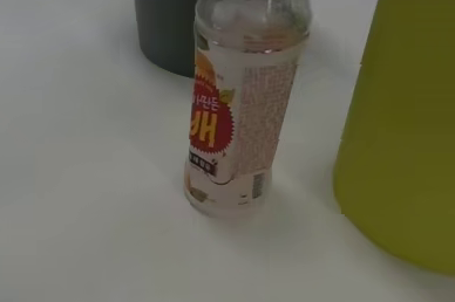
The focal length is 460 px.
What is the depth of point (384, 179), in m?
0.30
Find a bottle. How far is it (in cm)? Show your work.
Position in the image: (252, 25)
Edge pixels: (196, 43), (301, 50)
Size in the image = sqrt((301 - 196)**2 + (50 - 43)**2) = 105 px
Physical size ~ 5.9 cm
Depth = focal length * physical size / size in the image = 460 * 5.9 / 105 = 25.8 cm
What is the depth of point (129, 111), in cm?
43.8
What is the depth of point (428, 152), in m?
0.27
